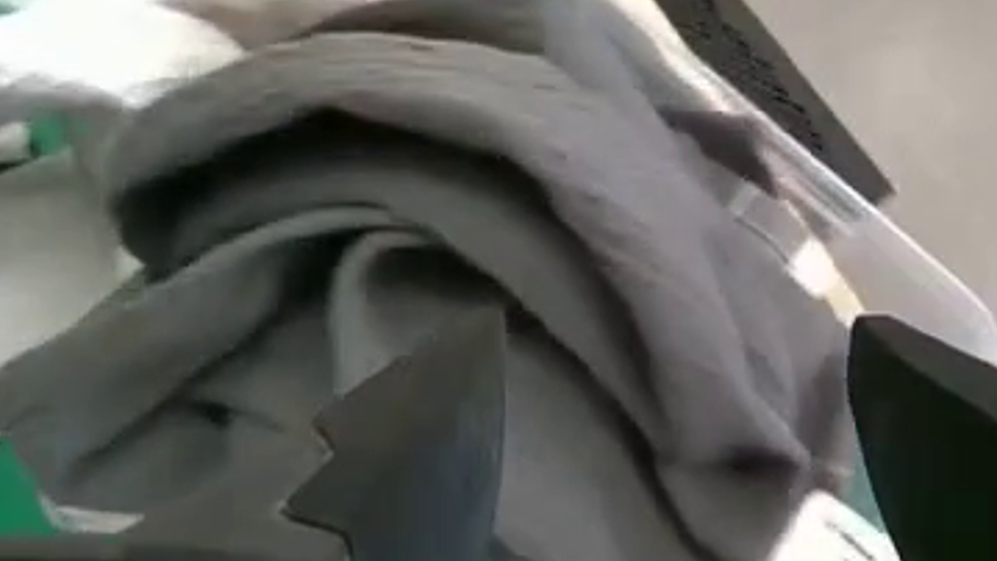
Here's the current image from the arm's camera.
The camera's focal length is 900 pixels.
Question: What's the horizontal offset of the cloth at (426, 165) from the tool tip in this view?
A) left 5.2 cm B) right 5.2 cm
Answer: A

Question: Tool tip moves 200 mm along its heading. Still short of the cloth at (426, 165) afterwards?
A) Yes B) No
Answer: B

